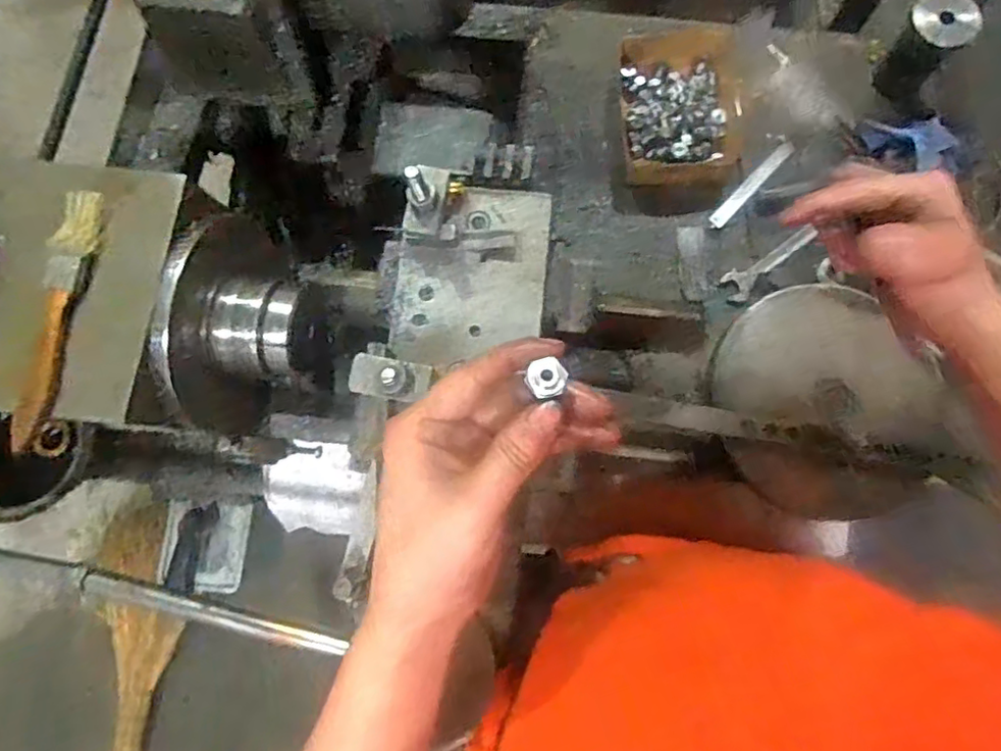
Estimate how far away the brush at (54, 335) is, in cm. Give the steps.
Edge pixels: (90, 190), (14, 455)
Physical span parallel to the image plane ≈ 15.8 cm
Apparent span = √((90 - 14)² + (455 - 190)²) = 276 px
Focal length ≈ 630 px
Distance = focal length × physical span / apparent span = 630 × 15.8 / 276 = 36.1 cm
